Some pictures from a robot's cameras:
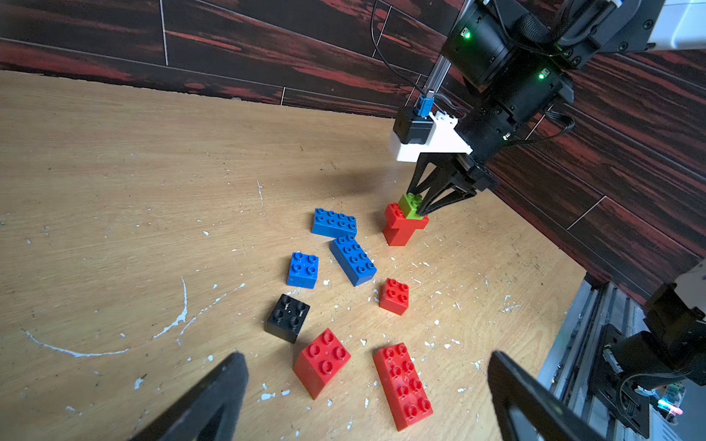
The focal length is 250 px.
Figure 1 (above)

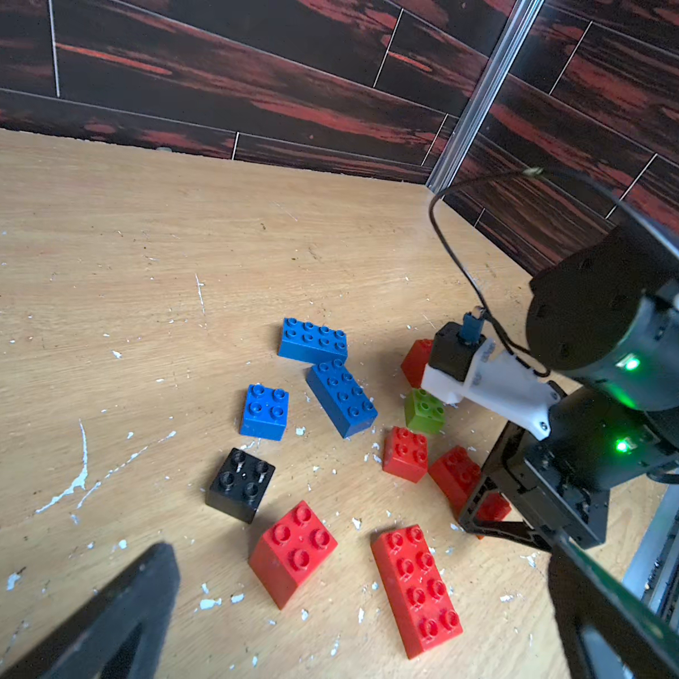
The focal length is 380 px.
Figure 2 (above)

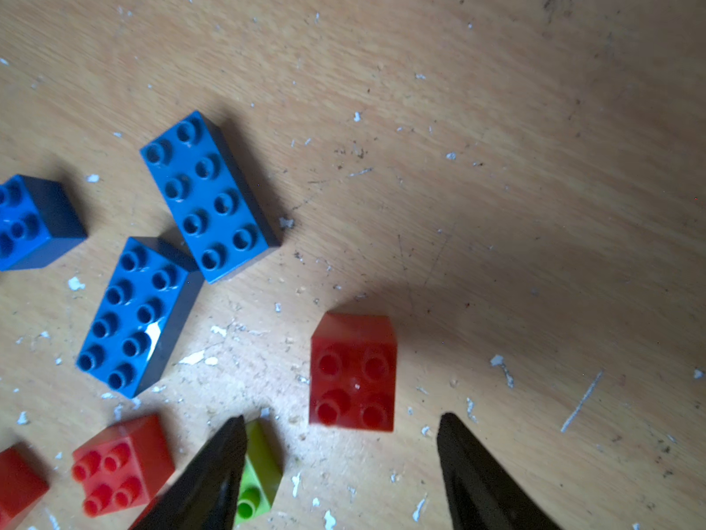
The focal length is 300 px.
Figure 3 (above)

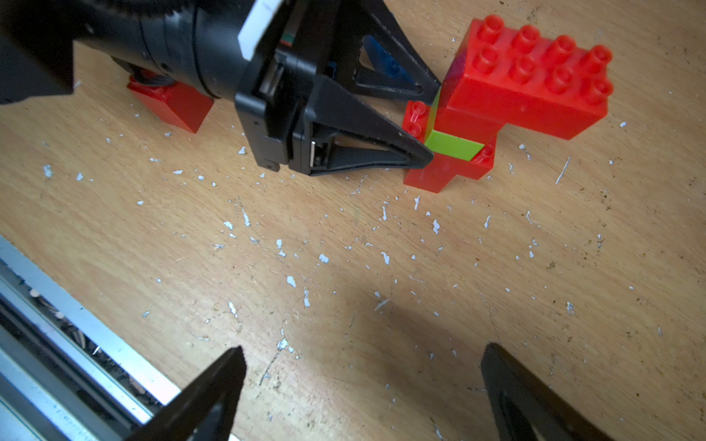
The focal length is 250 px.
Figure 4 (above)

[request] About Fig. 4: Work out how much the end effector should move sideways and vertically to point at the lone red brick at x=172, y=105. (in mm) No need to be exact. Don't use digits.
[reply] one hundred forty-one millimetres to the left, then seventy-six millimetres up
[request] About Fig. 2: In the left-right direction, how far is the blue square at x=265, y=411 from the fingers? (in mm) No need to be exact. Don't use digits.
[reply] sixty-one millimetres to the left
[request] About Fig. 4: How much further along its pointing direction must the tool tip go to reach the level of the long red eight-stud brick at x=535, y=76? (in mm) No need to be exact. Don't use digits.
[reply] sixty millimetres
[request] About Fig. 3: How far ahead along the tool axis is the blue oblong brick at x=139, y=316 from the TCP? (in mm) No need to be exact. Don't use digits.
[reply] forty-three millimetres
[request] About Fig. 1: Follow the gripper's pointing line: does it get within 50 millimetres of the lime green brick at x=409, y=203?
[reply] no
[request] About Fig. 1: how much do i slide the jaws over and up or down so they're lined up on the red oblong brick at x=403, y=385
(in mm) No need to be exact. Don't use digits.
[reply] forty-two millimetres to the right, then one hundred forty-seven millimetres down
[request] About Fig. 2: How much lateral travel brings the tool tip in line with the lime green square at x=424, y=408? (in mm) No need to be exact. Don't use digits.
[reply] sixty-seven millimetres to the right
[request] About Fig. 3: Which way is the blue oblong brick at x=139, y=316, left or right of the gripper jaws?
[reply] left
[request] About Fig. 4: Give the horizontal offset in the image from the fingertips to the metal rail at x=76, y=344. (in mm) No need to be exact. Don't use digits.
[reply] two hundred eighteen millimetres to the left
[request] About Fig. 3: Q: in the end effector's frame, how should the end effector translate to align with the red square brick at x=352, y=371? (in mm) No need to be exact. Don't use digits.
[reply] six millimetres to the right, then nine millimetres up
